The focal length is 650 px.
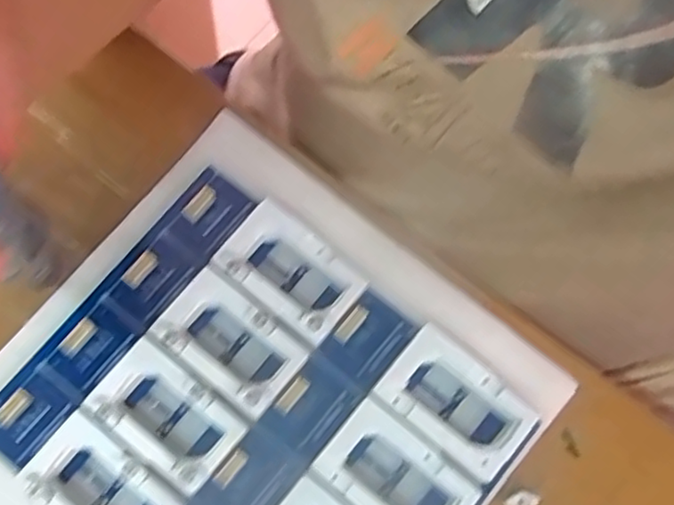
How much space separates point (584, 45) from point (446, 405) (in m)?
0.15

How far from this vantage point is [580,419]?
1.007 ft

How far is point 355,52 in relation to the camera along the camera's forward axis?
0.31m

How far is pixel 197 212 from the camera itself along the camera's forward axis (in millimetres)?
304

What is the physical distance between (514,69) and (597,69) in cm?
3.2

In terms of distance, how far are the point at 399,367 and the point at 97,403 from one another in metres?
0.13

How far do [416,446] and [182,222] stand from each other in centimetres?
14.6

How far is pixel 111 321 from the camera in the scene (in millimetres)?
289

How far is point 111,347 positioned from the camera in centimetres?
28.5

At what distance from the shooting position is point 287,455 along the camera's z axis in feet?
0.90

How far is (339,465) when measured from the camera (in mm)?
264

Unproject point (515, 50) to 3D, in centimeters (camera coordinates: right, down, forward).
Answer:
(6.8, -7.7, 28.1)

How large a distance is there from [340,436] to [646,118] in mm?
161

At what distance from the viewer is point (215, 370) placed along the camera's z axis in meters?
0.27

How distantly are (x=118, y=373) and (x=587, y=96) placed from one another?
0.21m

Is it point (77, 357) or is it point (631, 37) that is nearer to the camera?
point (631, 37)

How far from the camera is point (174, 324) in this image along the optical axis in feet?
0.90

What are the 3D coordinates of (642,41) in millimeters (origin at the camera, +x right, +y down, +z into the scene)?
(103, -70, 249)

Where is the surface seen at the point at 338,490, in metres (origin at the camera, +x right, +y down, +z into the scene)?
(0.000, 0.099, 0.260)

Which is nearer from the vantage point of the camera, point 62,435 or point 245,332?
point 62,435
